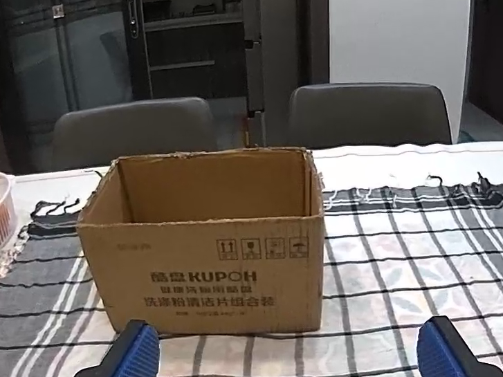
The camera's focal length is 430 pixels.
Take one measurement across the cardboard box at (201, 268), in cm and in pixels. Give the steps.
Real size ≈ 20.5 cm
Edges: (198, 153), (204, 333)
Apparent size = √((204 − 198)² + (333 − 153)²) = 180 px
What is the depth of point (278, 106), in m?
1.896
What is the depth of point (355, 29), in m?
1.516
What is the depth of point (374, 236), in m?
0.593
